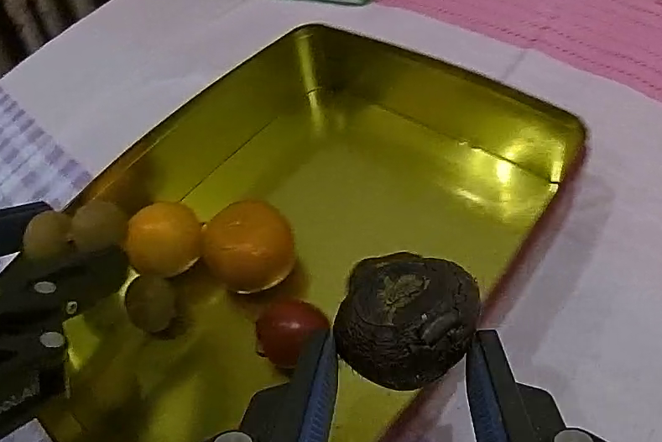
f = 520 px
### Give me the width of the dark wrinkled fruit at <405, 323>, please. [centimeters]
3.0 centimeters

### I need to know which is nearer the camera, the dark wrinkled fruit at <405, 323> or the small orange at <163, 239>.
The dark wrinkled fruit

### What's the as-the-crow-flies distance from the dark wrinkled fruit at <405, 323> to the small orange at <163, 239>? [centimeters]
15.1 centimeters

